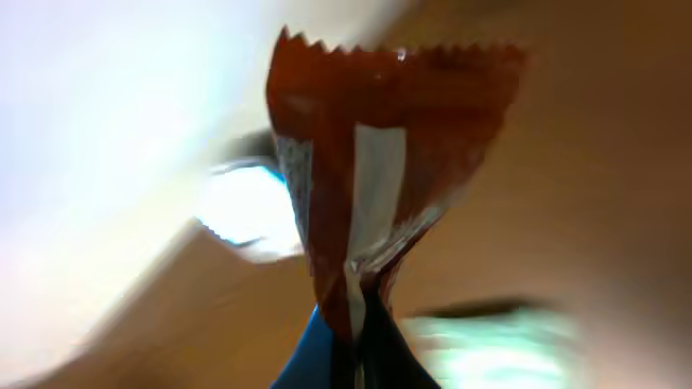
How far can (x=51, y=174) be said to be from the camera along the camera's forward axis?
0.349 metres

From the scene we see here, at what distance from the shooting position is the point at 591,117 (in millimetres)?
315

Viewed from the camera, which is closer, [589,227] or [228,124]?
[589,227]

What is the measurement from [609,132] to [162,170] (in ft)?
1.546

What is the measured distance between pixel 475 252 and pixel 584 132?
0.152m

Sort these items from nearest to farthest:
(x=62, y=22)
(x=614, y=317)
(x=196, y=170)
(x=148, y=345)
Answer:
(x=62, y=22)
(x=614, y=317)
(x=196, y=170)
(x=148, y=345)

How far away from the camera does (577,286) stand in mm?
321

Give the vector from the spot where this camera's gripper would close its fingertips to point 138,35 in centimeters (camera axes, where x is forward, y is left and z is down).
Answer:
(19.0, 16.7, -16.4)

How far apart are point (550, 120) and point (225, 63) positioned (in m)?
0.321

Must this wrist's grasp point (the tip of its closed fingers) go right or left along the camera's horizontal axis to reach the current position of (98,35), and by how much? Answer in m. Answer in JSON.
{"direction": "left", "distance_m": 0.189}

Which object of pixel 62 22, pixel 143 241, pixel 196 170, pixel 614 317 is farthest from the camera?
pixel 143 241

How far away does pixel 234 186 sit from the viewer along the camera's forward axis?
438 millimetres

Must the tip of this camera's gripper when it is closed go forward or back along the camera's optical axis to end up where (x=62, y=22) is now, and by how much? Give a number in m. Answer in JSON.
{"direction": "forward", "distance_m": 0.158}

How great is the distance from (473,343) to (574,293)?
11.2 cm

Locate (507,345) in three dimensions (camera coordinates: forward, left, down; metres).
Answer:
(0.353, -0.167, 0.154)

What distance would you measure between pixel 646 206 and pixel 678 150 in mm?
51

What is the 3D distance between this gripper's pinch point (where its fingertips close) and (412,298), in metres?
0.333

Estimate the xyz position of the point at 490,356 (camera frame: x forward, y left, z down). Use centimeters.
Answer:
(36.1, -15.3, 16.9)

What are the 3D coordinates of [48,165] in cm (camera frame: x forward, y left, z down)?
(33.9, 28.8, -2.7)

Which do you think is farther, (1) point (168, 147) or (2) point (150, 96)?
(1) point (168, 147)

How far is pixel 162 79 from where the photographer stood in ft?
1.073

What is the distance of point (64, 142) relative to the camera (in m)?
0.327

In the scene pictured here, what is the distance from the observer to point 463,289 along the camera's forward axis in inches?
14.78

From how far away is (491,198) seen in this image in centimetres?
36.1

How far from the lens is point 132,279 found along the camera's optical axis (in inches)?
24.59

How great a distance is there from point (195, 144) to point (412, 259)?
0.953ft

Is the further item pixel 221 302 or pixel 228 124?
pixel 221 302
